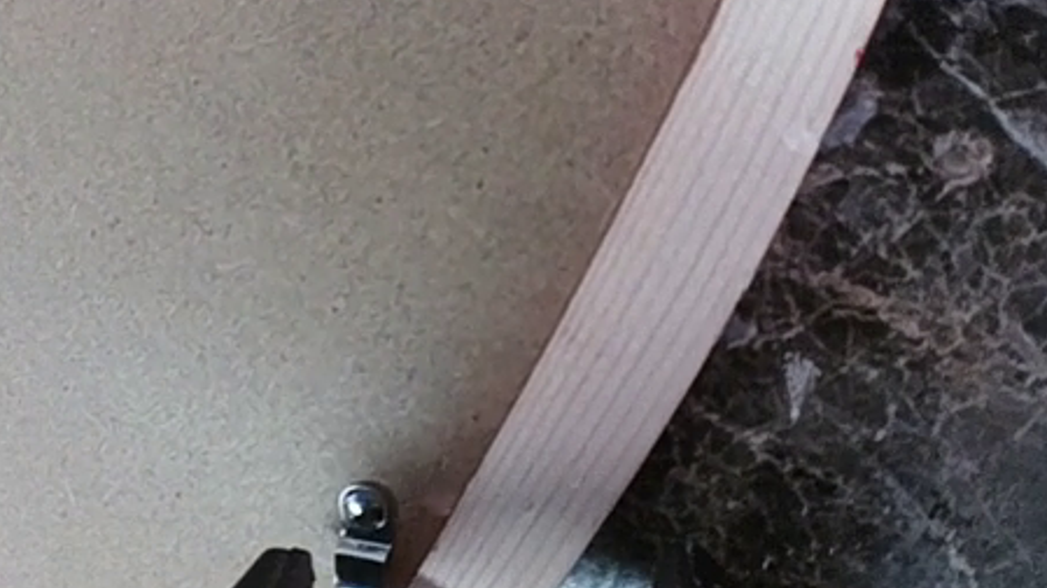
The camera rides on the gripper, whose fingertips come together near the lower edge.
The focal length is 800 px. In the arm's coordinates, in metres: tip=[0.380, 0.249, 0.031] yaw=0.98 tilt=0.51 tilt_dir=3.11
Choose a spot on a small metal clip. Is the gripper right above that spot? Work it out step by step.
Small metal clip: pixel (364, 556)
Spot straight below the gripper: (483, 586)
Offset right in the picture ≈ -0.017 m
Offset up in the picture ≈ 0.001 m
Picture right, in the arm's axes = (cos(yaw), sin(yaw)) = (cos(0.98), sin(0.98)) = (0.557, 0.830)
Picture up, in the arm's axes = (-sin(yaw), cos(yaw)) = (-0.830, 0.557)
Move = offset right · picture right + offset up · picture up = -0.017 · (0.557, 0.830) + 0.001 · (-0.830, 0.557) = (-0.010, -0.014) m
Goal = tip + move = (0.380, 0.249) + (-0.010, -0.014) = (0.370, 0.235) m
Length of the move = √((-0.010)² + (-0.014)²) = 0.017 m
Lined up (within 0.02 m)? 0.017 < 0.02, so yes
